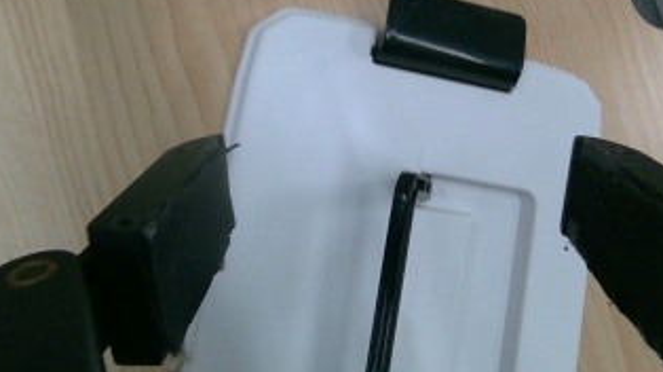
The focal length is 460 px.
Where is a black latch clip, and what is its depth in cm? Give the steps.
Location: (452, 39)
Edges: (386, 22), (523, 58)
Size in pixels = √((523 - 386)² + (58 - 22)²) = 142 px
True size ≈ 6.4 cm
Distance from the camera = focal length × true size / size in pixels = 460 × 6.4 / 142 = 20.7 cm
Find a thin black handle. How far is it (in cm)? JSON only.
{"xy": [393, 292], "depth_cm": 17.6}
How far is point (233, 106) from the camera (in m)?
0.201
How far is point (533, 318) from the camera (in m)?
0.213
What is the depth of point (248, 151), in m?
0.190
